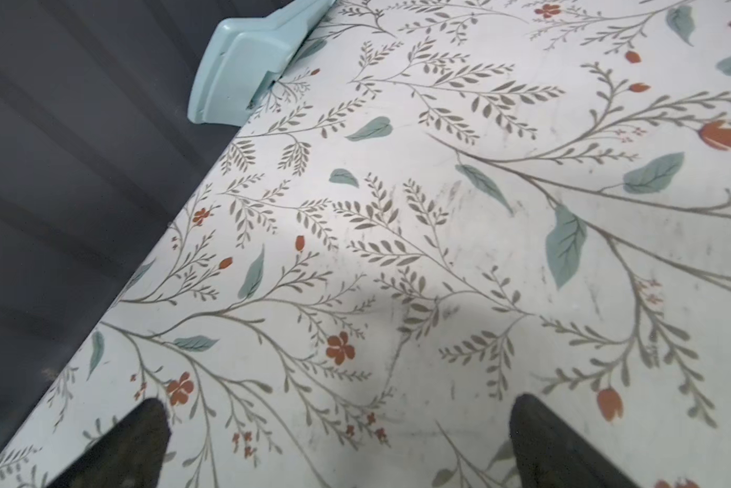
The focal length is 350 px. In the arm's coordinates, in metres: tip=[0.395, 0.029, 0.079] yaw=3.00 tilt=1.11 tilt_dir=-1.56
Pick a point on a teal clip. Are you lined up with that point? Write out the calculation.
Teal clip: at (252, 58)
Where the gripper would land, going straight down: (382, 439)
Gap right in the picture ≈ -0.071 m
Gap up in the picture ≈ 0.225 m
Picture right, in the arm's axes = (cos(yaw), sin(yaw)) = (cos(3.00), sin(3.00)) = (-0.990, 0.141)
Picture up, in the arm's axes = (-sin(yaw), cos(yaw)) = (-0.141, -0.990)
Move = gap right * picture right + gap up * picture up = -0.071 * (-0.990, 0.141) + 0.225 * (-0.141, -0.990) = (0.039, -0.233) m
Target = tip + move = (0.395, 0.029) + (0.039, -0.233) = (0.434, -0.204) m
Distance to move = sqrt(0.039^2 + (-0.233)^2) = 0.236 m
Lined up (within 0.02 m)? 0.236 >= 0.02, so no
